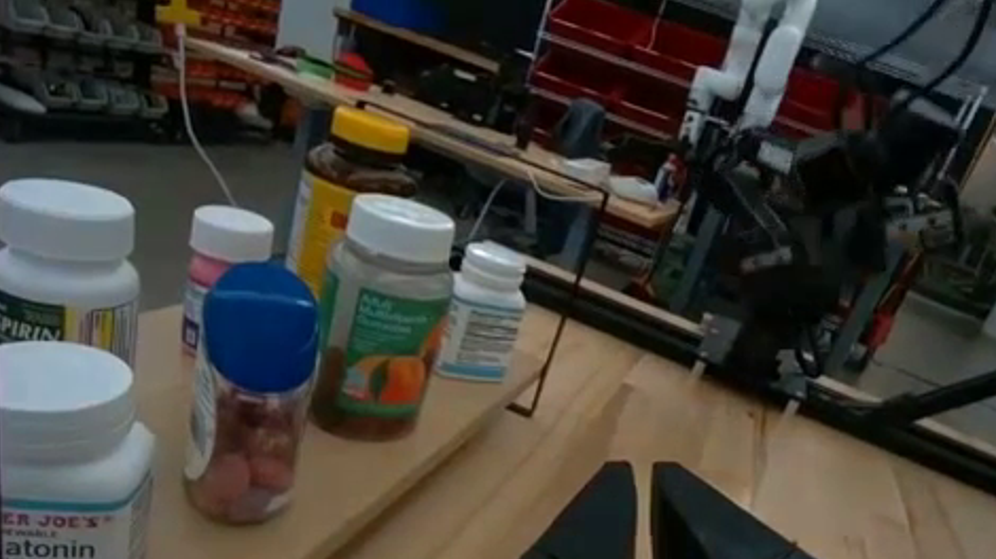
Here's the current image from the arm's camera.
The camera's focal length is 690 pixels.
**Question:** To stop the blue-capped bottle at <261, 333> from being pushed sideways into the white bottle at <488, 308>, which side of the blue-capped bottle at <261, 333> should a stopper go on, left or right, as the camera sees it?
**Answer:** right

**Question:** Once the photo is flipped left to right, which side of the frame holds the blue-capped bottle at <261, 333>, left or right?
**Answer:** right

